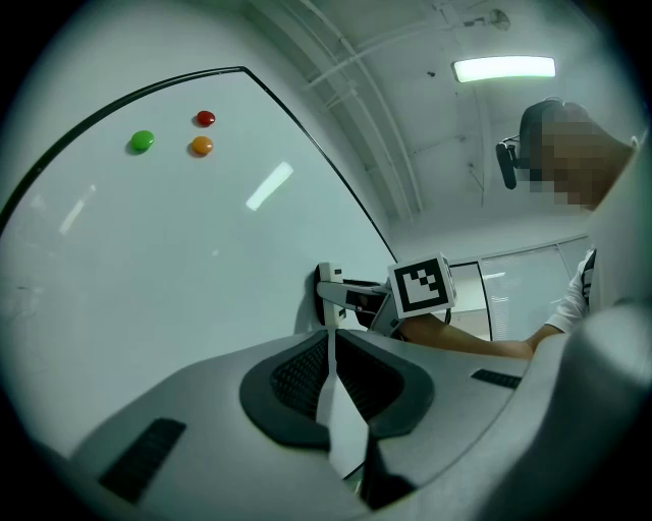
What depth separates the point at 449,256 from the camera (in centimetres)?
183.7

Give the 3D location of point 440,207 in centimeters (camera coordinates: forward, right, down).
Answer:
(221.0, 193.8, -88.4)

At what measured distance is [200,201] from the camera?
15.0 cm

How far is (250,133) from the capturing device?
213 millimetres

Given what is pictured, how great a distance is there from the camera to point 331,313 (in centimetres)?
24.8

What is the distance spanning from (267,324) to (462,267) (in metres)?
2.38

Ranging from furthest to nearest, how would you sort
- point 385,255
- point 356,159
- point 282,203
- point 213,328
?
point 356,159
point 385,255
point 282,203
point 213,328

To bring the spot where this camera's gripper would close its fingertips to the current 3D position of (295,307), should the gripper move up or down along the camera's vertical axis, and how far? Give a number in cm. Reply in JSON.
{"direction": "down", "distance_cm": 2.6}

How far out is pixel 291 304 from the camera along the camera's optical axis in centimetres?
23.3

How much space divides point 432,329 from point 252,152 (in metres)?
0.38

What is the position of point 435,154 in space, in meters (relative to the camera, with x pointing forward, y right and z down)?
(1.628, 1.503, -1.456)

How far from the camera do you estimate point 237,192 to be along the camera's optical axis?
0.19 m

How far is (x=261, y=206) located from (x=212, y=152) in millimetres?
110

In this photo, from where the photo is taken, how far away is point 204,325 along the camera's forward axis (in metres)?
0.13

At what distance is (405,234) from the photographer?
240.2cm

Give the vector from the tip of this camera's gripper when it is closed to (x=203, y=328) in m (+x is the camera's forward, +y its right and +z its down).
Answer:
(0.023, -0.143, 0.023)

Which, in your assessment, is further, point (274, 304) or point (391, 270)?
point (274, 304)

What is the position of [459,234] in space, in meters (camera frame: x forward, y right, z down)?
(1.860, 1.976, -0.359)

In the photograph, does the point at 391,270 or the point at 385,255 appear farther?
the point at 385,255

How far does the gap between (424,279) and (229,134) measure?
348mm

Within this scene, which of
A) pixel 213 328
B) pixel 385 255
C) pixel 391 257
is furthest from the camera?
pixel 391 257

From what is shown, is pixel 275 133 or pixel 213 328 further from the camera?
pixel 275 133

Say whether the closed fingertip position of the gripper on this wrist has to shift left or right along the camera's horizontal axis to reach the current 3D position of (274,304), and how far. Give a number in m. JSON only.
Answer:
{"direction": "left", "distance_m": 0.084}

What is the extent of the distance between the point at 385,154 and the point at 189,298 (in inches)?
83.22

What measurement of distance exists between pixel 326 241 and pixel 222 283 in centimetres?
22.0

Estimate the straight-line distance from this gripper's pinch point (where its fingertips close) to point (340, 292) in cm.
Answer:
10.7

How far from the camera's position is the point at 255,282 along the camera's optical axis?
19.3 centimetres
